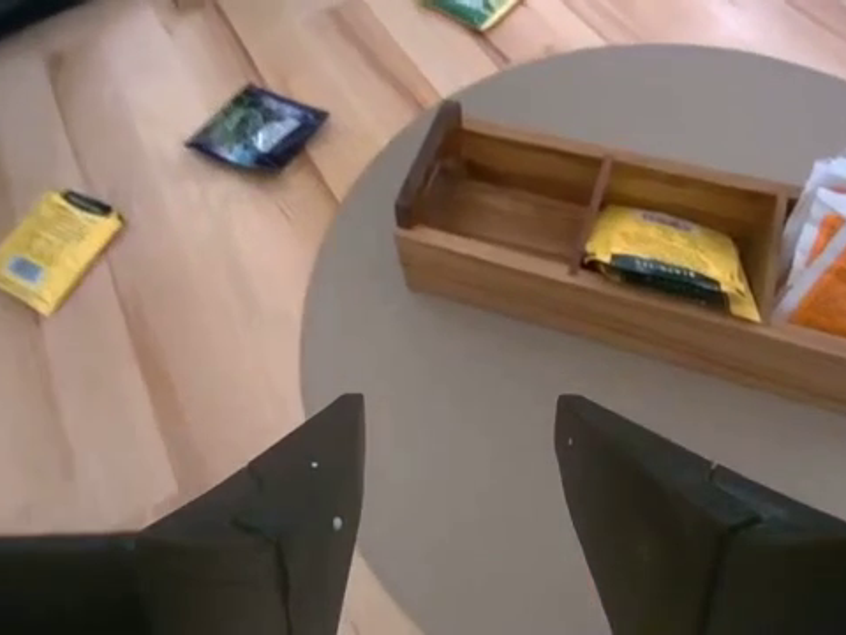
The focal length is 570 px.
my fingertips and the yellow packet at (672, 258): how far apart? 170 millimetres
